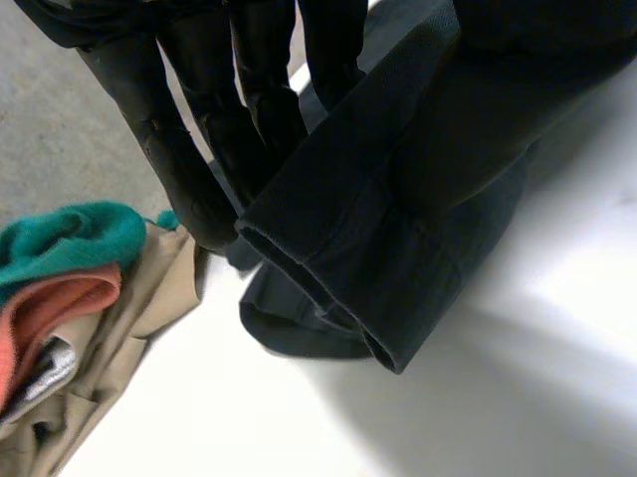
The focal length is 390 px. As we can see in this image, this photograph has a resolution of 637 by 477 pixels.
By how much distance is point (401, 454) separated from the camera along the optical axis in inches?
7.29

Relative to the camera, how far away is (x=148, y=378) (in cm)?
32.8

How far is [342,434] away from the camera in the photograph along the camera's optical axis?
0.206 metres

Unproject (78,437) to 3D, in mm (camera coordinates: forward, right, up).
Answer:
(325, -203, -165)

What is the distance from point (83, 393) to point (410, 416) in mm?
286

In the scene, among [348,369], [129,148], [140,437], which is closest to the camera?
[348,369]

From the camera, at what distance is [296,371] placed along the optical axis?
24.5 centimetres

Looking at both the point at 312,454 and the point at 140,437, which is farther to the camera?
the point at 140,437

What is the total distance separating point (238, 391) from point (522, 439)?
0.558 ft

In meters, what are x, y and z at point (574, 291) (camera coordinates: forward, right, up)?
(0.188, 0.124, -0.024)

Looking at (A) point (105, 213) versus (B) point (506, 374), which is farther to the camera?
(A) point (105, 213)

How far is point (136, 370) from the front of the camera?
0.346 meters

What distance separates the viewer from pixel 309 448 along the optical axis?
0.210 meters

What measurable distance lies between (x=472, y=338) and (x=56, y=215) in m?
0.318

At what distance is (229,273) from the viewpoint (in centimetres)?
35.9

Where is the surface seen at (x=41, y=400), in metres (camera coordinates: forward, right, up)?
(0.300, -0.216, -0.124)

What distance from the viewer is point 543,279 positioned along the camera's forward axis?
0.199 m

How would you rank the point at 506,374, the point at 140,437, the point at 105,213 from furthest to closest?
the point at 105,213 → the point at 140,437 → the point at 506,374

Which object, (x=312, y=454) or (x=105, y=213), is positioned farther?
(x=105, y=213)

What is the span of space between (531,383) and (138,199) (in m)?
0.662

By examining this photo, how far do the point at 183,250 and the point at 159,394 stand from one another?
135 mm

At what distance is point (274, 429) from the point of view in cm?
22.8
